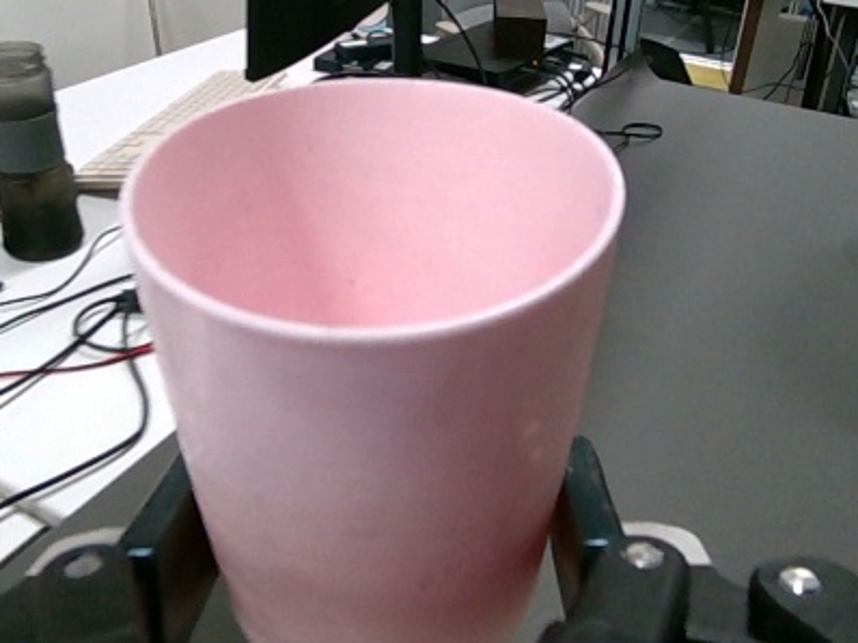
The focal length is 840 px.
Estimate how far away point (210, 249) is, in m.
0.139
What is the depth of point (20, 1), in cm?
230.3
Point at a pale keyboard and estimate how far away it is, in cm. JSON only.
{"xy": [102, 178], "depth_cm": 98.5}
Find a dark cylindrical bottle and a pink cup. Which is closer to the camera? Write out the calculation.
Dark cylindrical bottle: pixel (35, 184), depth ≈ 82.3 cm
Pink cup: pixel (376, 260), depth ≈ 16.1 cm
Compare the depths: 16.1 < 82.3
Answer: pink cup
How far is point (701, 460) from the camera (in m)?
0.629
